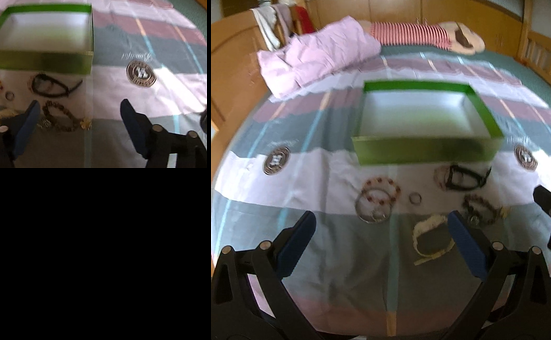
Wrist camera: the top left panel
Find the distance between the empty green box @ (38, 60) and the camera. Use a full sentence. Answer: Relative to the camera, the empty green box @ (38, 60) sits at a depth of 0.248 m.
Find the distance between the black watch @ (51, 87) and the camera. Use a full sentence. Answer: Relative to the camera, the black watch @ (51, 87) sits at a depth of 0.270 m.
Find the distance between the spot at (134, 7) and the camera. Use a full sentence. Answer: Relative to the camera, the spot at (134, 7) sits at a depth of 0.526 m.
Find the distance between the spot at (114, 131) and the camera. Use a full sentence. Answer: Relative to the camera, the spot at (114, 131) sits at a depth of 0.250 m.
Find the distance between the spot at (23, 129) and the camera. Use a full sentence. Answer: Relative to the camera, the spot at (23, 129) sits at a depth of 0.073 m.
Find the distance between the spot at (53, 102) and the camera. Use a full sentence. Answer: Relative to the camera, the spot at (53, 102) sits at a depth of 0.255 m.
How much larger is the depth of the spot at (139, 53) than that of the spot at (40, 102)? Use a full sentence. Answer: Compared with the spot at (40, 102), the spot at (139, 53) is farther from the lens by 0.110 m.
